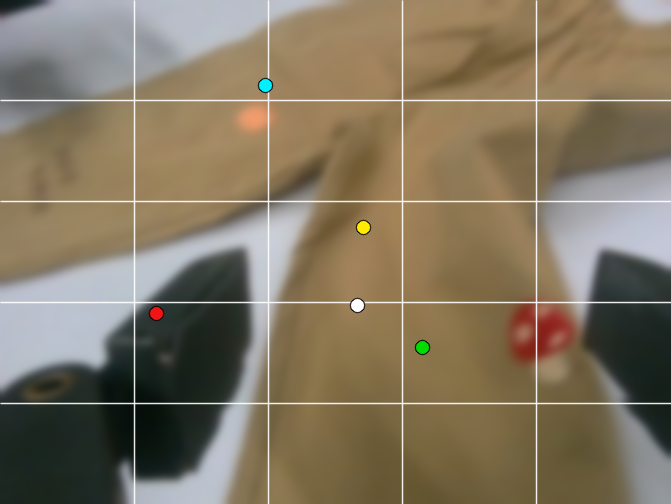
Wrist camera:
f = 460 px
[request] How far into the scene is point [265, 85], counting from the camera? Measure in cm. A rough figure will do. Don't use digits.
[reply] Thirty-three centimetres.
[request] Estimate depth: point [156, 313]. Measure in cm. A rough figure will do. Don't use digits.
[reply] Seven centimetres.
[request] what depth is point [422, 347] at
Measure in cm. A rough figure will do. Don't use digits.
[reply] Nineteen centimetres.
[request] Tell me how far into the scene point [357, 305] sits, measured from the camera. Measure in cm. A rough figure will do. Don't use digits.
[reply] Twenty centimetres.
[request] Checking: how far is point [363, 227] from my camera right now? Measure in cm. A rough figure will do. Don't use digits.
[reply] Twenty-three centimetres.
